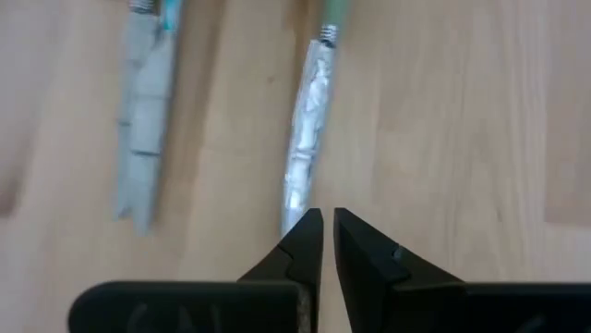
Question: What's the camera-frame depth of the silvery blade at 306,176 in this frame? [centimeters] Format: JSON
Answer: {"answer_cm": 15.8}

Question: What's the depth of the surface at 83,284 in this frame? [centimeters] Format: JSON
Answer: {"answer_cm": 15.2}

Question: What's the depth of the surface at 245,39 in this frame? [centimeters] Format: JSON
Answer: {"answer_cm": 17.2}

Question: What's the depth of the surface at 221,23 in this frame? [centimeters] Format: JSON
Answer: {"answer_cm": 17.3}

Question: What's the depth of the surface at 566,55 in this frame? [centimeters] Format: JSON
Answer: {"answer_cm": 16.8}

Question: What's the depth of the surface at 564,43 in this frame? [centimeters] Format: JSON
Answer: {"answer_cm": 16.9}

